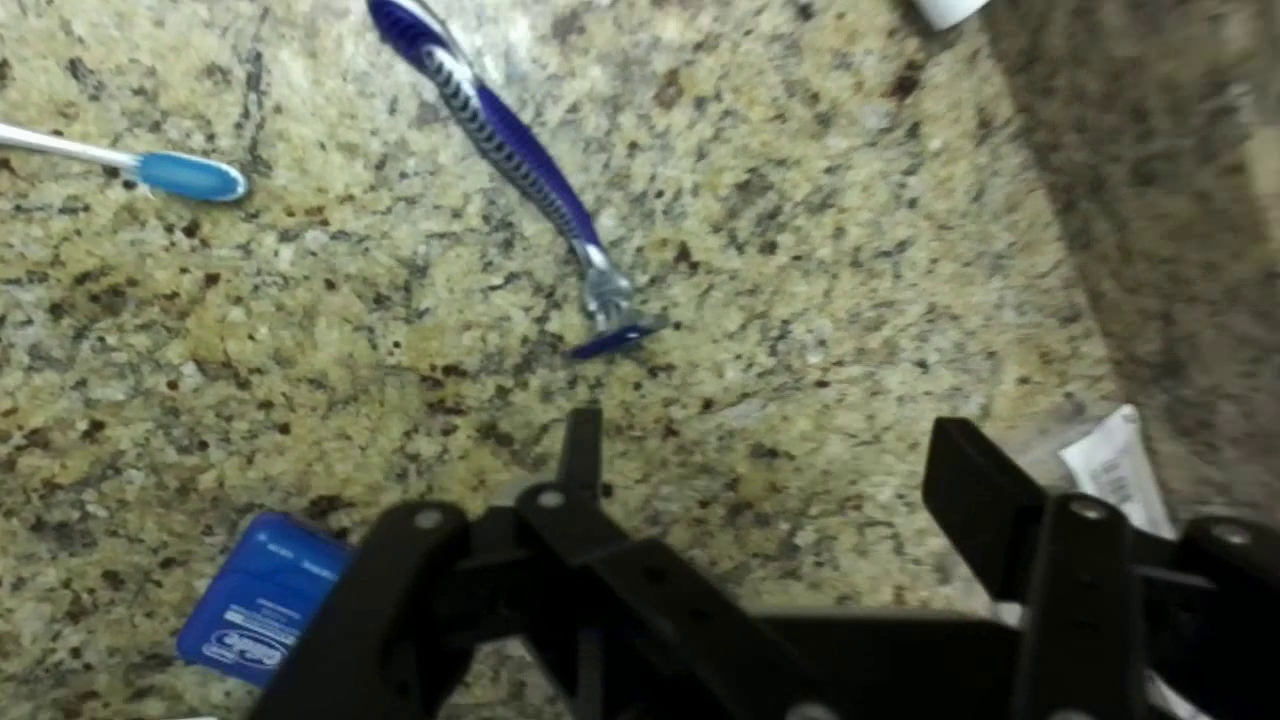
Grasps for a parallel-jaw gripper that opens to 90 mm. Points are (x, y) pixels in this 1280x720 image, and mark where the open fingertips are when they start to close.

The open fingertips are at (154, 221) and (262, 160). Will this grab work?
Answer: Yes

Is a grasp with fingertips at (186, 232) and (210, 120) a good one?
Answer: Yes

